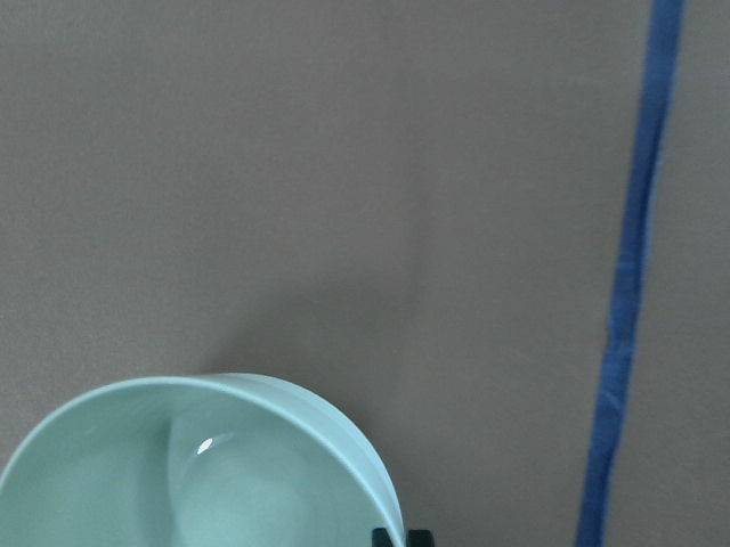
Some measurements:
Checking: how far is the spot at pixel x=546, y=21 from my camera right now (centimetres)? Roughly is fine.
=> 18 centimetres
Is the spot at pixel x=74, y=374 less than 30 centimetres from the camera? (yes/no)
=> Yes
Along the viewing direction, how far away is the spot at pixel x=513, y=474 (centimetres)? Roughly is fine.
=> 19 centimetres
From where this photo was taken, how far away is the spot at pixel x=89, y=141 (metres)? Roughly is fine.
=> 0.19 metres
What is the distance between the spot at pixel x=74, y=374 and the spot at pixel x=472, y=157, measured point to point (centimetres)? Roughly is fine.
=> 17 centimetres
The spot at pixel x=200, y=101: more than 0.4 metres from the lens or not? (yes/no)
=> No
